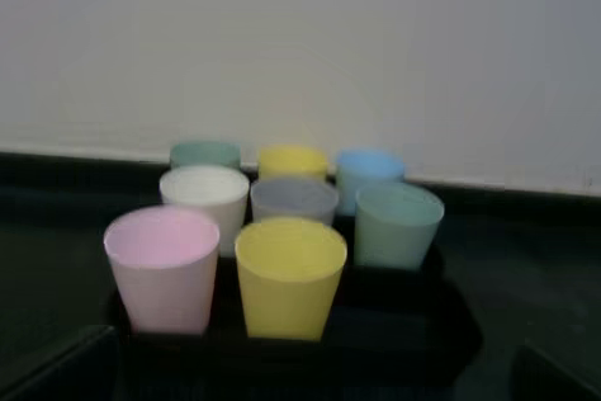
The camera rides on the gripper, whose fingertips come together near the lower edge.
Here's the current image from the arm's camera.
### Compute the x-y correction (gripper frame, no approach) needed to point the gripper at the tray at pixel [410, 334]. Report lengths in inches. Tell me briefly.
You'd move 3.3 in to the right and 5.9 in down.

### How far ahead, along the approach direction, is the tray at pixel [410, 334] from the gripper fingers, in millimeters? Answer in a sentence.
For the fingertips to be even with the tray at pixel [410, 334], the arm must advance 195 mm.

